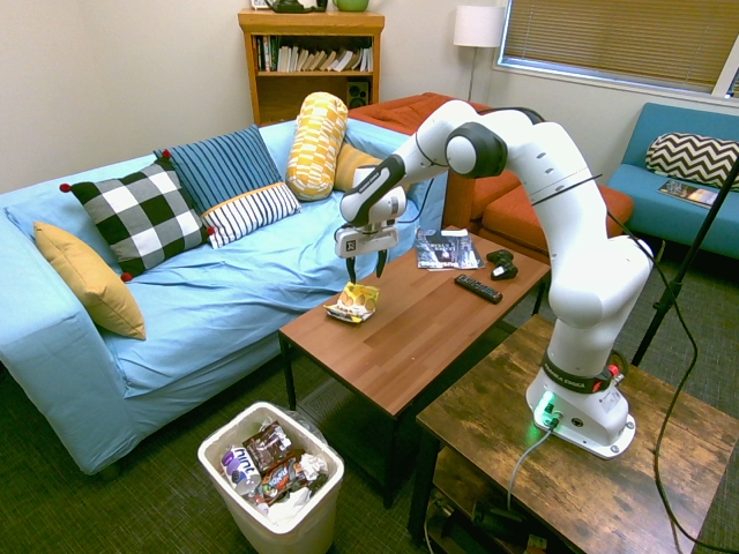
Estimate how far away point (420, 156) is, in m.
0.98
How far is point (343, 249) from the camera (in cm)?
129.7
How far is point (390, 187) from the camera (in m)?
1.04
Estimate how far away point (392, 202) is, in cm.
117.1
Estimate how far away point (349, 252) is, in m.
1.31
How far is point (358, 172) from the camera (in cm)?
122.5
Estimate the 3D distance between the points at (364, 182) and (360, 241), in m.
0.26
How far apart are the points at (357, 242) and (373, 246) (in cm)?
5.7
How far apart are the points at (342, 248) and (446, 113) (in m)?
0.51
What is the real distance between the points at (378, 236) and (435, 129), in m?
0.47
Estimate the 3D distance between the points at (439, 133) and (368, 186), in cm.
22.3
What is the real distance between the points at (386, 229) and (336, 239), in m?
0.15
